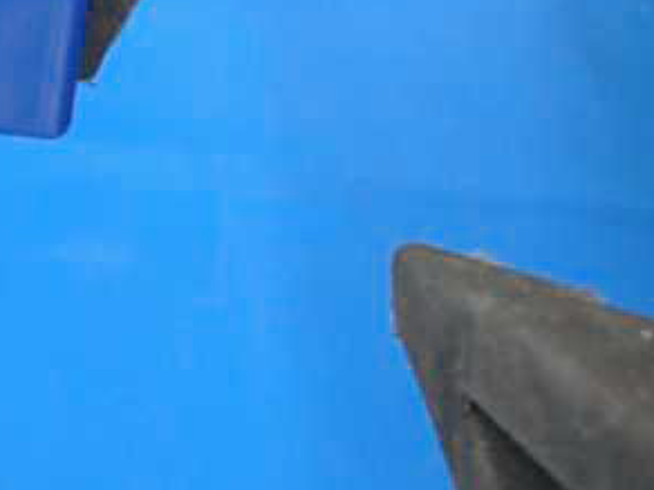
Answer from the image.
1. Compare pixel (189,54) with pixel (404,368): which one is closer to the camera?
Pixel (404,368).
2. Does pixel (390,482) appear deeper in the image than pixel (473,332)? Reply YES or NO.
YES
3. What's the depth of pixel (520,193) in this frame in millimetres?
About 608 mm from the camera.
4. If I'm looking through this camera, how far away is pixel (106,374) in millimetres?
Close to 483 mm.
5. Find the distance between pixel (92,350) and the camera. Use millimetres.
Looks like 489 mm.
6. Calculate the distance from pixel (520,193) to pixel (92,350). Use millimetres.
~206 mm
